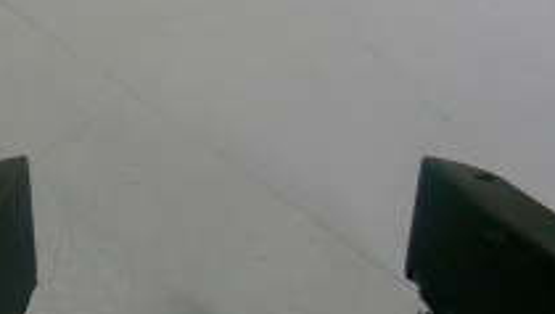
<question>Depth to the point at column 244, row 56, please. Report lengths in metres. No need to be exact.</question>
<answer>0.21 metres</answer>
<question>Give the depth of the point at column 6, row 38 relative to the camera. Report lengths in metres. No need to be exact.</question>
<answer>0.18 metres</answer>
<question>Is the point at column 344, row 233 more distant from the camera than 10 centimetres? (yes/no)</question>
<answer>Yes</answer>
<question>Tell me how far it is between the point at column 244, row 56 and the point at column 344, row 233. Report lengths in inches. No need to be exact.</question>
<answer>3 inches</answer>
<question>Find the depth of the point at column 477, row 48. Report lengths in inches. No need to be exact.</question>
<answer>10 inches</answer>
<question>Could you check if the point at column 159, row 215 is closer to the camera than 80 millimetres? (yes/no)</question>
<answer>No</answer>
